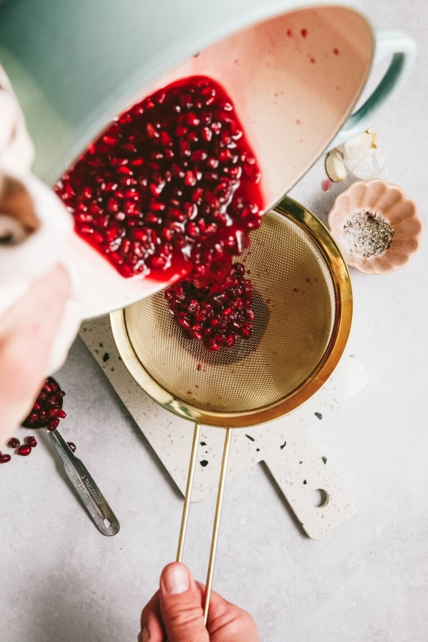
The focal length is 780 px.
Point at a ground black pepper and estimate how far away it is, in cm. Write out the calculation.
Pixel: (367, 233)
Opposite edges: (343, 224), (390, 243)
Apparent size = sqrt((390 - 343)**2 + (243 - 224)**2) = 51 px
Actual size ~ 4.4 cm
Depth = focal length * actual size / apparent size = 780 * 4.4 / 51 = 67.3 cm
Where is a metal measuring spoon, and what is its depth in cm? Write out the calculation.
Pixel: (83, 482)
Opposite edges: (49, 377), (112, 535)
Apparent size = sqrt((112 - 49)**2 + (535 - 377)**2) = 170 px
Actual size ~ 14.6 cm
Depth = focal length * actual size / apparent size = 780 * 14.6 / 170 = 67.0 cm
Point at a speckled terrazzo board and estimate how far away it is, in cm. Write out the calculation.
Pixel: (246, 442)
Opposite edges: (80, 336), (355, 499)
Apparent size = sqrt((355 - 80)**2 + (499 - 336)**2) = 320 px
Actual size ~ 27.4 cm
Depth = focal length * actual size / apparent size = 780 * 27.4 / 320 = 66.8 cm
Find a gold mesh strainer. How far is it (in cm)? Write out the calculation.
Pixel: (258, 361)
Opposite edges: (178, 557), (331, 239)
Apparent size = sqrt((331 - 178)**2 + (557 - 239)**2) = 353 px
Actual size ~ 28.8 cm
Depth = focal length * actual size / apparent size = 780 * 28.8 / 353 = 63.6 cm
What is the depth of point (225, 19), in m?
0.38
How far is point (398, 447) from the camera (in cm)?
69.9
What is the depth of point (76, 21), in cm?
39.1
